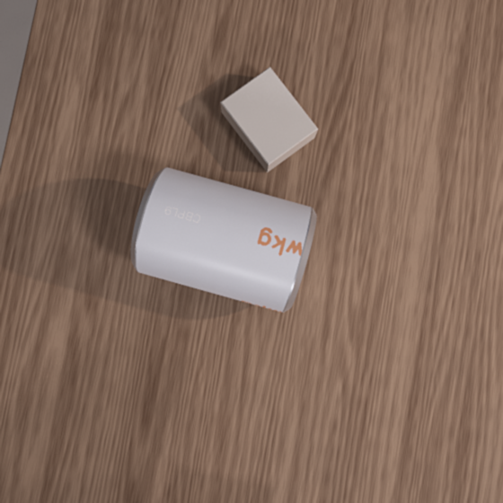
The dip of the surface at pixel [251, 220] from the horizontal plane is 19°.
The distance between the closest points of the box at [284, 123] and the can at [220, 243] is 2.6 cm.
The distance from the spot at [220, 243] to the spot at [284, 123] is 11.4 cm.
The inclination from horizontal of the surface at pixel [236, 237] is 1°.
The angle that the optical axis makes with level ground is 84°.
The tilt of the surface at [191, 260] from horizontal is 36°.
